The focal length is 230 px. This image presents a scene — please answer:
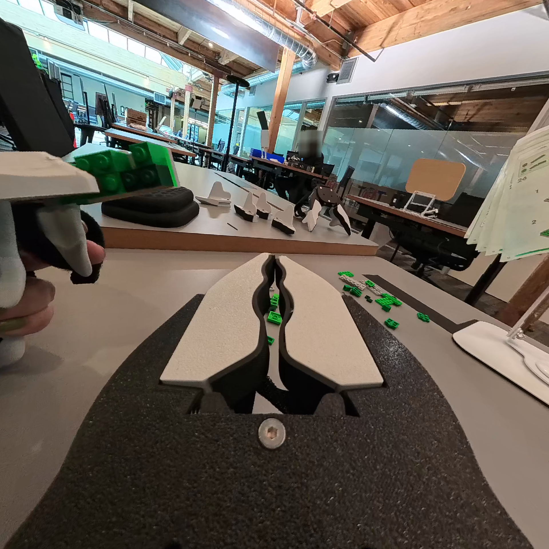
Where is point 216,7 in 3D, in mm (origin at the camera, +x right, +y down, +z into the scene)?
(-935, -4289, 3701)

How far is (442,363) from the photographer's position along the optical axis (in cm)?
27.9

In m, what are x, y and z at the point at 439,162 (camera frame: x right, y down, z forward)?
(1.140, -0.770, 1.587)

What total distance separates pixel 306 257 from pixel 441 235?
4.804ft

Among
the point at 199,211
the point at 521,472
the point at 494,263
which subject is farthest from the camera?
the point at 494,263

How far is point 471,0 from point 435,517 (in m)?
5.263

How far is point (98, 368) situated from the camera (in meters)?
0.168

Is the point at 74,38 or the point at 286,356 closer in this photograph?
the point at 286,356

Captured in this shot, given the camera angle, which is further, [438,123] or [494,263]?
[438,123]

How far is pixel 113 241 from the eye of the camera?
32.4cm

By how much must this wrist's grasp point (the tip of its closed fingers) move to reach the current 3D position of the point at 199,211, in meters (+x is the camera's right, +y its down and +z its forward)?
(-0.165, -0.129, 0.362)

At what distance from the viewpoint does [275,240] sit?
1.510 feet

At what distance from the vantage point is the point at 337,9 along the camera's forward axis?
13.113ft

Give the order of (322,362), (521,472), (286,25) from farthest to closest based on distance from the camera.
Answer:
(286,25), (521,472), (322,362)

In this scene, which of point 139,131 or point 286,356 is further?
point 139,131

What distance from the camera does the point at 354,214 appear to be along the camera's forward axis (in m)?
4.902

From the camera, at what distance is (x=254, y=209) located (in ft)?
1.724

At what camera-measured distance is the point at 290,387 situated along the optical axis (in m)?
0.075

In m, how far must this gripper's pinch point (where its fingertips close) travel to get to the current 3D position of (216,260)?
0.252

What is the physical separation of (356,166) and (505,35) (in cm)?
234.5

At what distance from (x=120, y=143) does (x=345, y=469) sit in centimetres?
314.4

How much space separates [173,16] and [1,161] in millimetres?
5430

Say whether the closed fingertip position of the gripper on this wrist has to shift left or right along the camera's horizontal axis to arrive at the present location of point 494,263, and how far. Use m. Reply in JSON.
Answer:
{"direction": "right", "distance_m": 1.445}

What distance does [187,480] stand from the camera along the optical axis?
1.68 inches

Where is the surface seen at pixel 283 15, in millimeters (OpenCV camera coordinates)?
(146, -4187, 3729)

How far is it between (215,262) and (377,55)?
579.3 cm

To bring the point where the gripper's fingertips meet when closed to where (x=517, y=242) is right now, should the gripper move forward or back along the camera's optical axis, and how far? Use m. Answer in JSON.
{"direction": "forward", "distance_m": 0.135}
